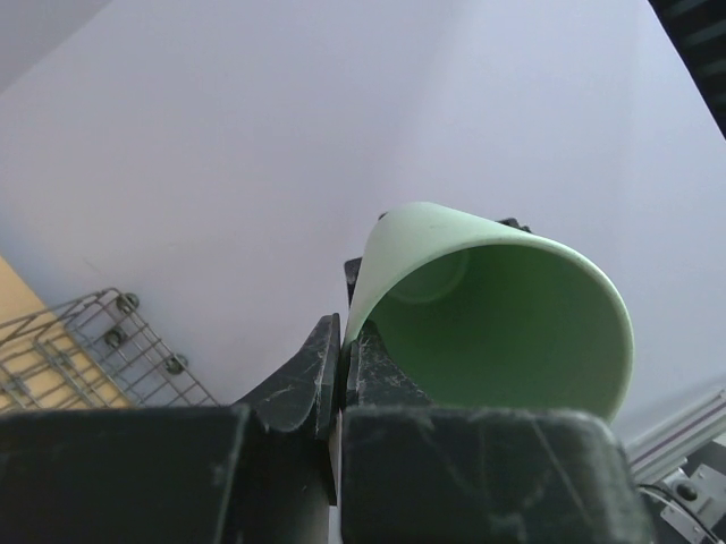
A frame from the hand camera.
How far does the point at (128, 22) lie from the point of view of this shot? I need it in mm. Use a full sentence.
In this image, the depth of the point at (128, 22) is roughly 612mm.
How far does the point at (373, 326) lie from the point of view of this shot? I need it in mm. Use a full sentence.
In this image, the depth of the point at (373, 326) is roughly 133mm.
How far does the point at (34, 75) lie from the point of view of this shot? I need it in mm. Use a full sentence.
In this image, the depth of the point at (34, 75) is roughly 624mm.
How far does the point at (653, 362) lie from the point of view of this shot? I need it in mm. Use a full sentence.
In this image, the depth of the point at (653, 362) is roughly 711mm.
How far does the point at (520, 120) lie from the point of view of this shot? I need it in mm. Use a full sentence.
In this image, the depth of the point at (520, 120) is roughly 635mm.
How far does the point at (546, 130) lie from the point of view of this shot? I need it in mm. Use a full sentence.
In this image, the depth of the point at (546, 130) is roughly 638mm.
